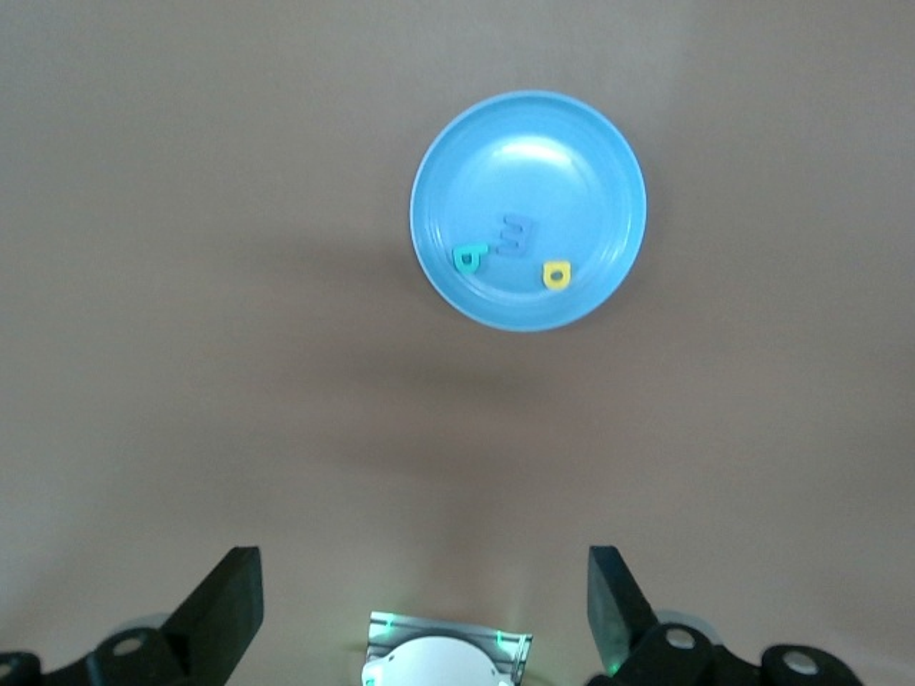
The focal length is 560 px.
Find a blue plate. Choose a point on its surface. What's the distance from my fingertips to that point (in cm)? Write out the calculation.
Where the fingertips would meet: at (427, 558), depth ≈ 16.4 cm
Blue plate: at (529, 157), depth ≈ 46.4 cm
Forward = object depth - fingertip depth = 46.4 - 16.4 = 30.0 cm
Right of the fingertips ≈ 6.7 cm
Down from the fingertips ≈ -22.3 cm
Total distance = √(forward² + right² + down²) = √(30.0² + 6.7² + (-22.3)²) = 38.0 cm
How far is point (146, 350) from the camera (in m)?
0.539
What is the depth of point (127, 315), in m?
0.527
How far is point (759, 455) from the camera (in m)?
0.567
